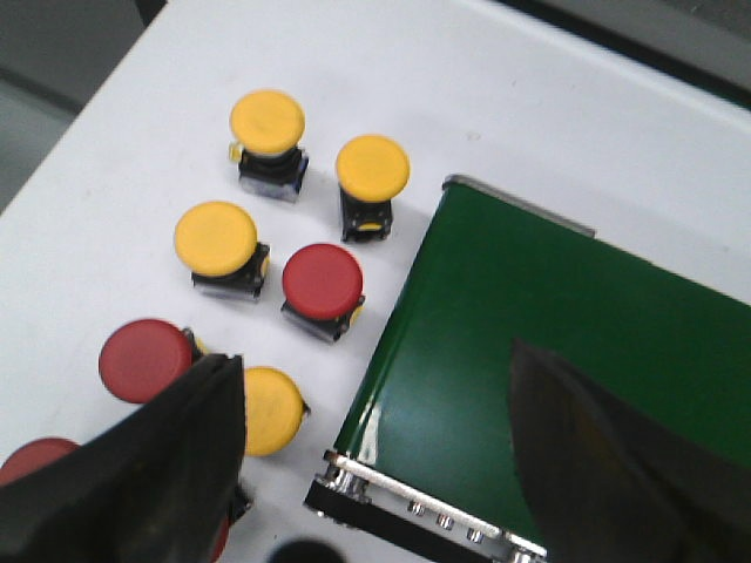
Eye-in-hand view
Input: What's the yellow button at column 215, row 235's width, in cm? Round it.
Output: 4
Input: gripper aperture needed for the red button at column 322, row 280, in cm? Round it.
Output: 4
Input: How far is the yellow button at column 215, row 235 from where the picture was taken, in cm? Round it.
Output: 27
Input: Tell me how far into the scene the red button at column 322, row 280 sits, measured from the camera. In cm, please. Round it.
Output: 27
